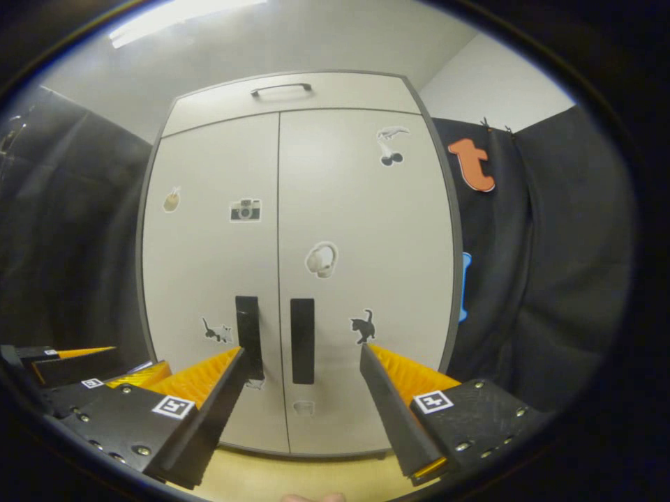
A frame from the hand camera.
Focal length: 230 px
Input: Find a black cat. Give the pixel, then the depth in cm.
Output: (x=363, y=326), 29 cm
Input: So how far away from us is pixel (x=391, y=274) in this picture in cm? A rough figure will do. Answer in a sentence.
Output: The camera is separated from pixel (x=391, y=274) by 29 cm.
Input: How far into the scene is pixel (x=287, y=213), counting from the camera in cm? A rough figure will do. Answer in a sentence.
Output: The depth of pixel (x=287, y=213) is 29 cm.
